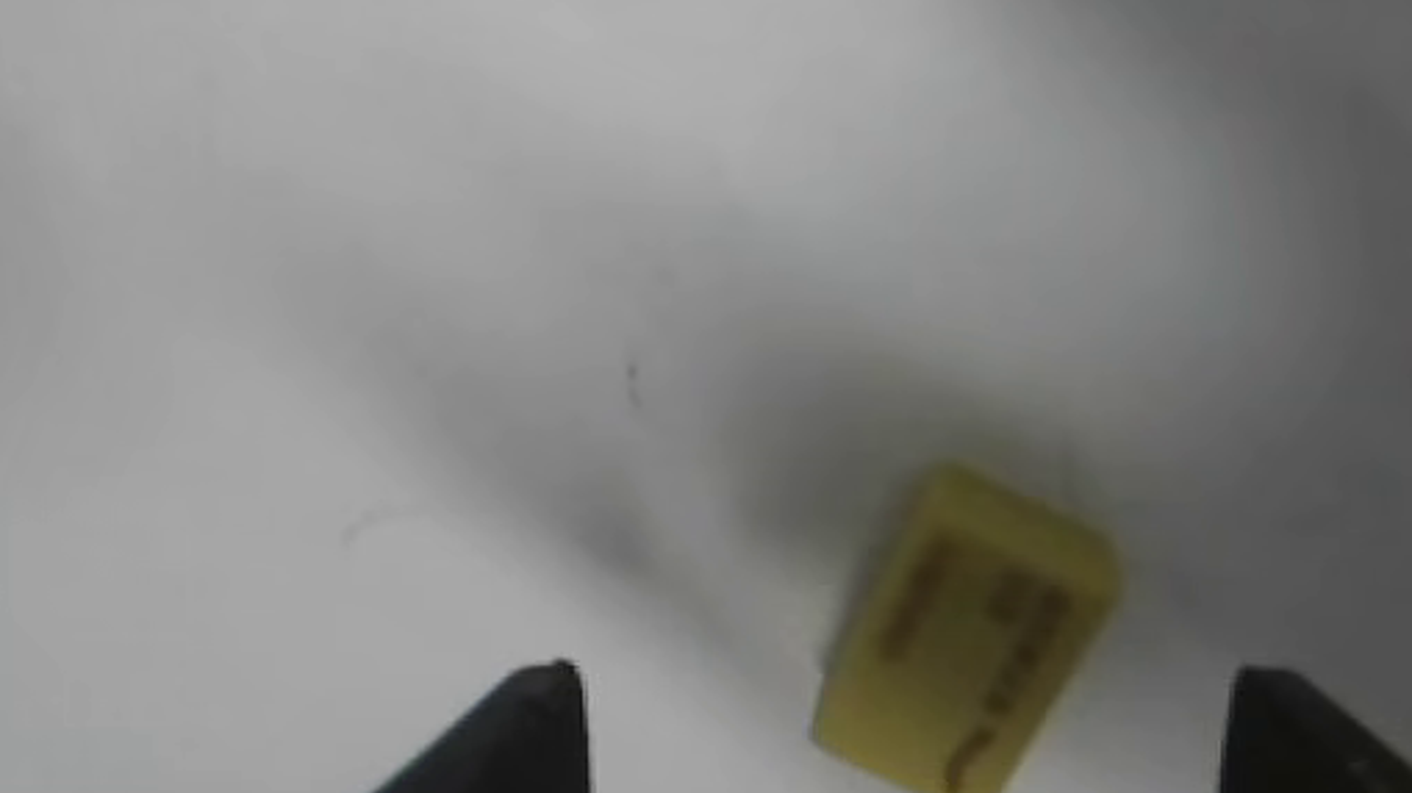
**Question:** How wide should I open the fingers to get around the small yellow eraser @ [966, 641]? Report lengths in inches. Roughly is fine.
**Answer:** approximately 1 inch

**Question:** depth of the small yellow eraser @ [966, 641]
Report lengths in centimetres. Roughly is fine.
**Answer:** approximately 14 centimetres

